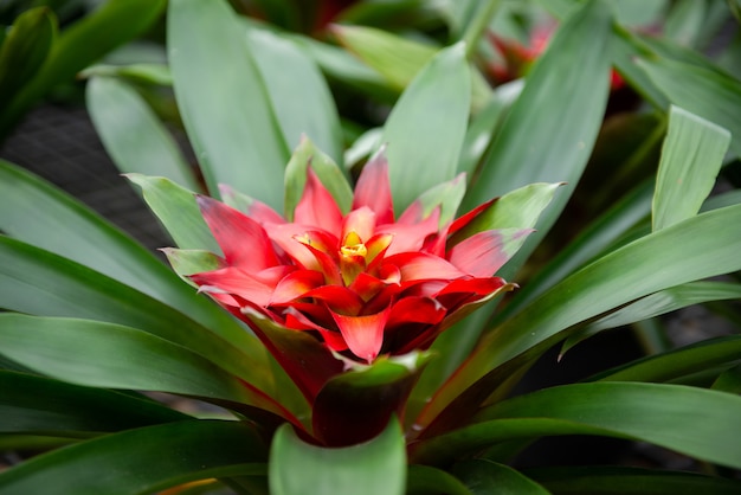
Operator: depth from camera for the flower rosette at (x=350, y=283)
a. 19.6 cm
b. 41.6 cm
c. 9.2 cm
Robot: b. 41.6 cm
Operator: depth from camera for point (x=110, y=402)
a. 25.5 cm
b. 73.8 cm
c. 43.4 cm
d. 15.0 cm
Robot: c. 43.4 cm
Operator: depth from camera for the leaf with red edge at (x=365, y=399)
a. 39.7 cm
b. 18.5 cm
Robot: a. 39.7 cm
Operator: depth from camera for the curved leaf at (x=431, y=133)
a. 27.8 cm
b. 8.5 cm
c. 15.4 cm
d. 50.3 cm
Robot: d. 50.3 cm
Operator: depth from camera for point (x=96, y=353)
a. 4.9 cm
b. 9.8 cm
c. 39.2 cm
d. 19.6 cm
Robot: c. 39.2 cm
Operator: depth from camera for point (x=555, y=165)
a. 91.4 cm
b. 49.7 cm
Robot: b. 49.7 cm
